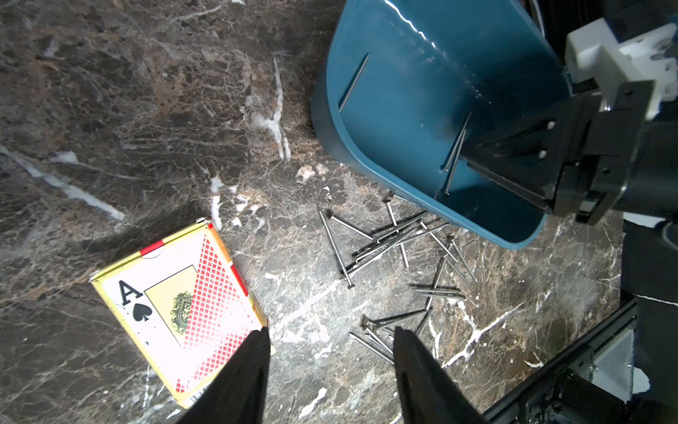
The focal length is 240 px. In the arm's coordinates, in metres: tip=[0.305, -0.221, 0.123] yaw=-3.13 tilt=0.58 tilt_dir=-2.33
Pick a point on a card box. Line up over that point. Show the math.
Card box: at (176, 305)
Spot straight below the gripper: (277, 265)
Offset right in the image ~ -0.067 m
Offset up in the image ~ -0.011 m
Image right, in the arm's axes = (cos(yaw), sin(yaw)) = (cos(-3.13), sin(-3.13)) = (-1.000, -0.012)
Image up, in the arm's axes = (-sin(yaw), cos(yaw)) = (0.012, -1.000)
Move = offset right * image right + offset up * image up = -0.067 * (-1.000, -0.012) + (-0.011) * (0.012, -1.000) = (0.067, 0.012) m
New position = tip + move = (0.305, -0.221) + (0.067, 0.012) = (0.372, -0.209) m
Length of the move = sqrt(0.067**2 + 0.012**2) = 0.068 m
Lined up to begin with (within 0.02 m)? 0.068 >= 0.02, so no
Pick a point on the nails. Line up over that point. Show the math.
Nails: at (404, 240)
Spot straight below the gripper: (277, 265)
Offset right in the image ~ 0.125 m
Offset up in the image ~ 0.009 m
Image right, in the arm's axes = (cos(yaw), sin(yaw)) = (cos(-3.13), sin(-3.13)) = (-1.000, -0.012)
Image up, in the arm's axes = (-sin(yaw), cos(yaw)) = (0.012, -1.000)
Move = offset right * image right + offset up * image up = 0.125 * (-1.000, -0.012) + 0.009 * (0.012, -1.000) = (-0.125, -0.010) m
New position = tip + move = (0.305, -0.221) + (-0.125, -0.010) = (0.180, -0.231) m
Length of the move = sqrt((-0.125)**2 + (-0.010)**2) = 0.125 m
Lined up to begin with (within 0.02 m)? 0.125 >= 0.02, so no
